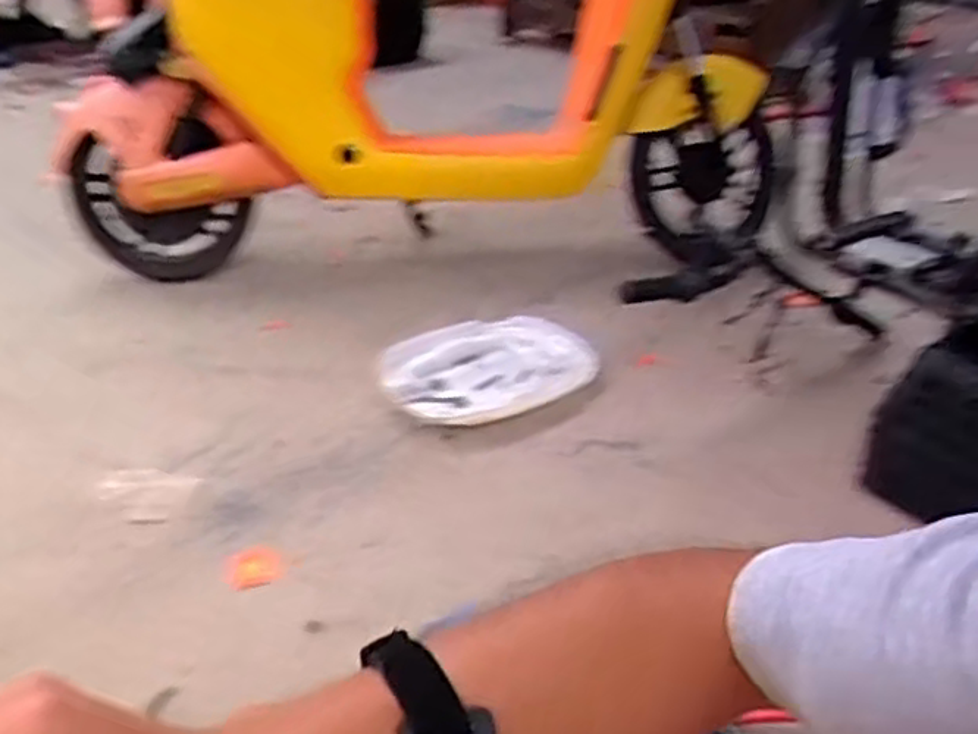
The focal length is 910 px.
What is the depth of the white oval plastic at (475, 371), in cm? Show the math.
Opposite edges: (385, 395), (590, 343)
Real size ≈ 35.9 cm
Apparent size = √((590 − 385)² + (395 − 343)²) = 211 px
Distance = focal length × real size / apparent size = 910 × 35.9 / 211 = 154.8 cm
